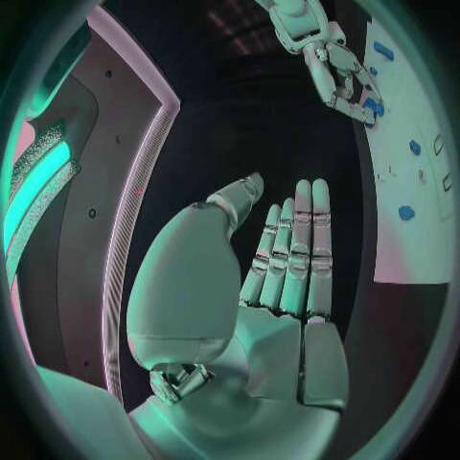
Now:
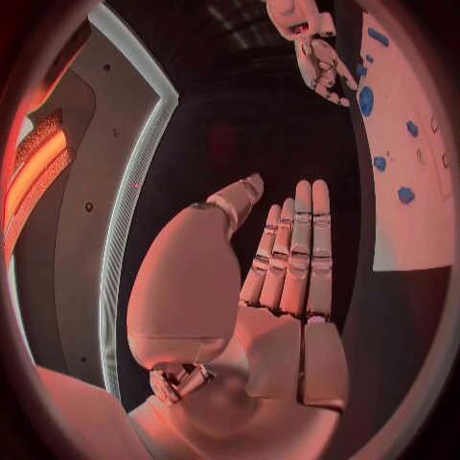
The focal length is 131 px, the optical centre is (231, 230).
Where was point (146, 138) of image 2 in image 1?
[148, 144]
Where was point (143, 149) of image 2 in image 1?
[145, 156]
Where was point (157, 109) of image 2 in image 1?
[159, 116]
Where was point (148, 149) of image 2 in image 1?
[150, 155]
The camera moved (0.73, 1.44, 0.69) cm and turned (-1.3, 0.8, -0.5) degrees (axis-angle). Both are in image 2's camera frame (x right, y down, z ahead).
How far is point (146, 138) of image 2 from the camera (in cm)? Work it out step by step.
Same point in image 1: (148, 144)
Lens distortion: too large to triangulate
Depth ≈ 110.1 cm
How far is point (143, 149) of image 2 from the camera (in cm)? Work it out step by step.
Same point in image 1: (145, 156)
Lens distortion: too large to triangulate
Depth ≈ 109.0 cm
